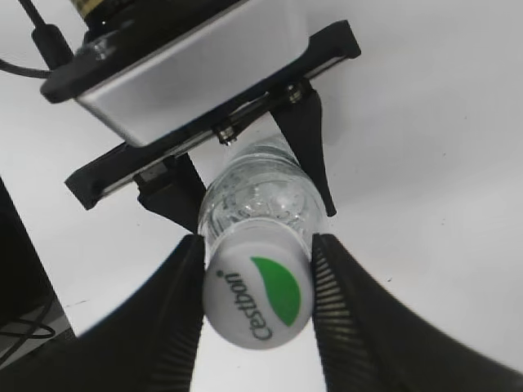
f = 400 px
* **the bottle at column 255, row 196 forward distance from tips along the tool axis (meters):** 0.04
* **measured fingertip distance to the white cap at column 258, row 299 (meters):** 0.02
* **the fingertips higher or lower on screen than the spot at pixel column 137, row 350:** higher
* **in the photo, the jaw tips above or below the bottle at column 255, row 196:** below
